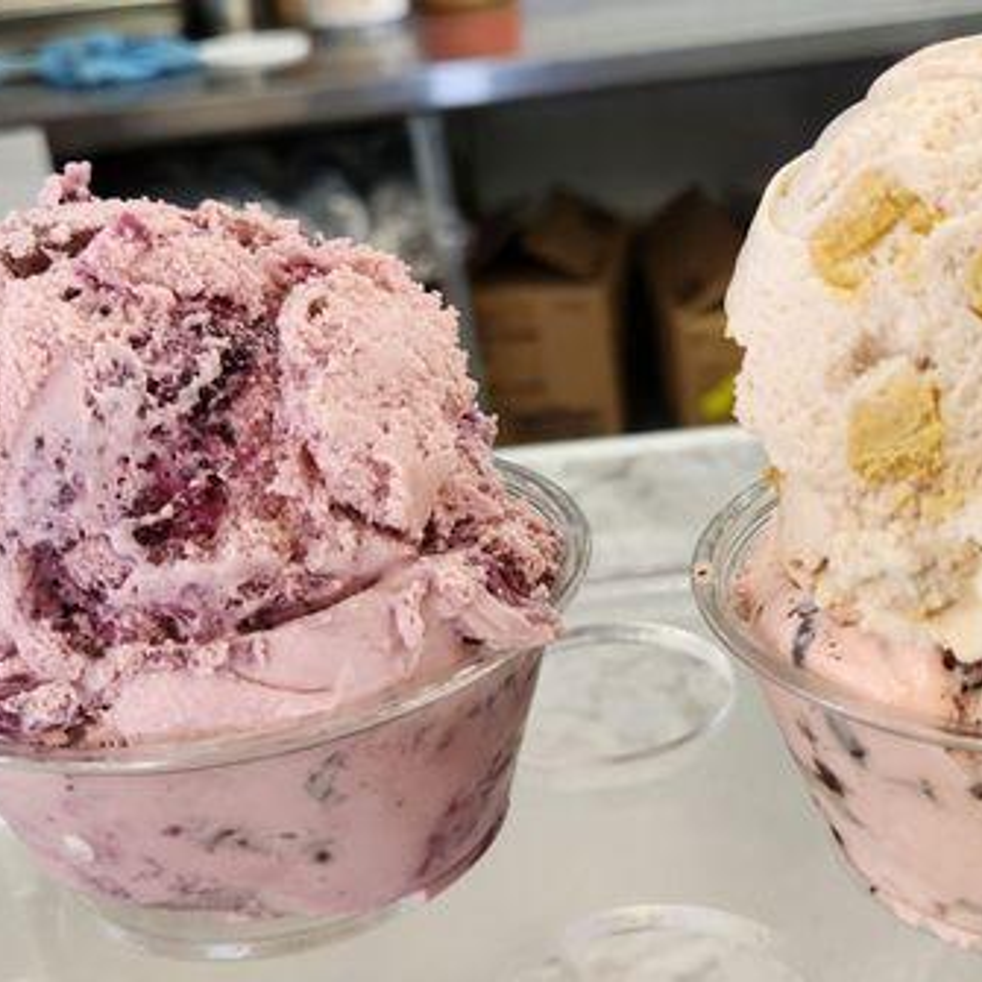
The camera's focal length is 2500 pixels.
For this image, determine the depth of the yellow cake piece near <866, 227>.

292 mm from the camera.

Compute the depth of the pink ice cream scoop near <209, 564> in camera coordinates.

Estimated at 310 mm.

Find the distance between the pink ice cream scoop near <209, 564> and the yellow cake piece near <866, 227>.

Best guess: 91 mm.

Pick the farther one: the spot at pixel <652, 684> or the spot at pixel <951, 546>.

That would be the spot at pixel <652, 684>.

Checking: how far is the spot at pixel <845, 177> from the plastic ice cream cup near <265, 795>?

It comes to 108 mm.

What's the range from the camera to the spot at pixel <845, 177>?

Maybe 296 mm.

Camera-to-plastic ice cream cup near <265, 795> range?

I'd say 319 mm.

